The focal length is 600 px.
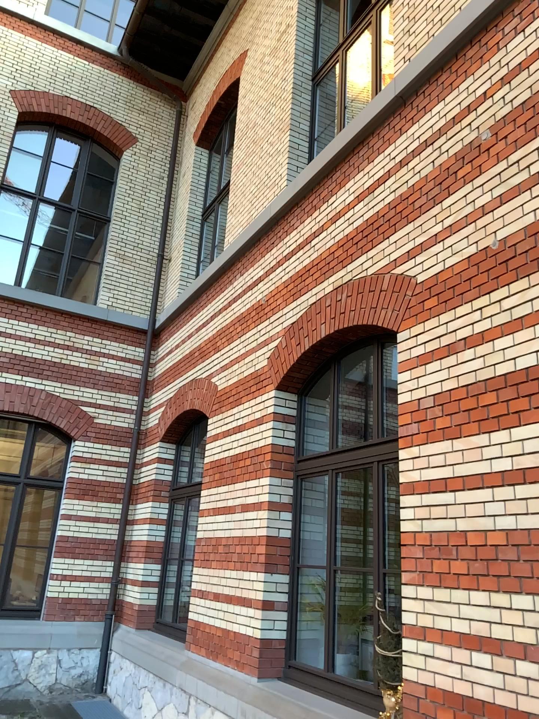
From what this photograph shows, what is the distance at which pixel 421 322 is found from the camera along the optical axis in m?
3.78

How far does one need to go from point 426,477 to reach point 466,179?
183cm

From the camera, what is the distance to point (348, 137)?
4.81 m

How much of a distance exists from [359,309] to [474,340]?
4.18 feet

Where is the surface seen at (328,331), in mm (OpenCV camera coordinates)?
(484, -165, 4801)

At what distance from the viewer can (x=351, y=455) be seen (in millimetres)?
4555

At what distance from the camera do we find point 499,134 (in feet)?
11.5

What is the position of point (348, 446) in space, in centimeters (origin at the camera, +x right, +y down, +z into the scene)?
(61, 73, 459)

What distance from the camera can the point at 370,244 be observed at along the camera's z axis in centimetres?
456

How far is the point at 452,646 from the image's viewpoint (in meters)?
3.00

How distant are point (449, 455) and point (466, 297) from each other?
2.99 feet

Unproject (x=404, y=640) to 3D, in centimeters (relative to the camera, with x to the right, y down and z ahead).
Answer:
(75, 159, 329)

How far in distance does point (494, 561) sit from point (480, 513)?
0.24 m

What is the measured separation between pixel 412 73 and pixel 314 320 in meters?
1.98

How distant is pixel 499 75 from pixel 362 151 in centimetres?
144

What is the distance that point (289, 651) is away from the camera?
4.59 metres

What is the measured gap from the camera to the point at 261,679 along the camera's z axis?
4.75 meters

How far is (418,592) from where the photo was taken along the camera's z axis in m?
3.29
